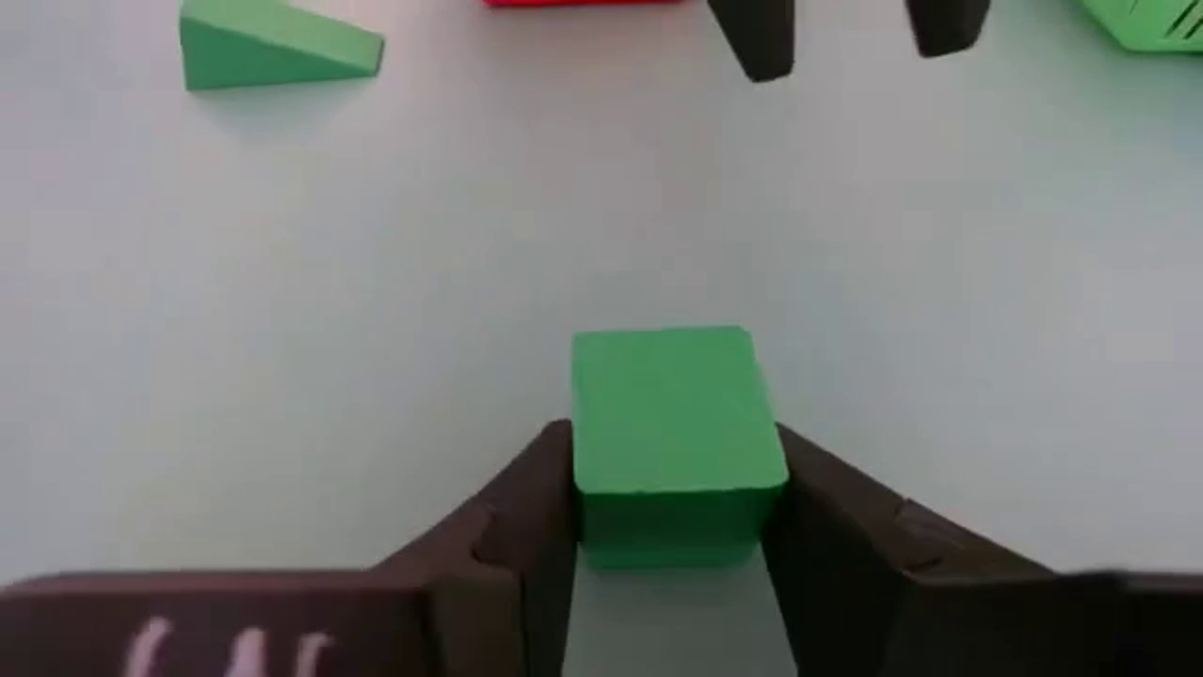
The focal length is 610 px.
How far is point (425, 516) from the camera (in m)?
0.110
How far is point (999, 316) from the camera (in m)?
0.140
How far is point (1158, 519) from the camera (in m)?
0.110
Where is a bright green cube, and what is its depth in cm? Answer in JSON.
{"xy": [675, 442], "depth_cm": 8.8}
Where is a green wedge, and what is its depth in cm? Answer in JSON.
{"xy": [273, 46], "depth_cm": 19.6}
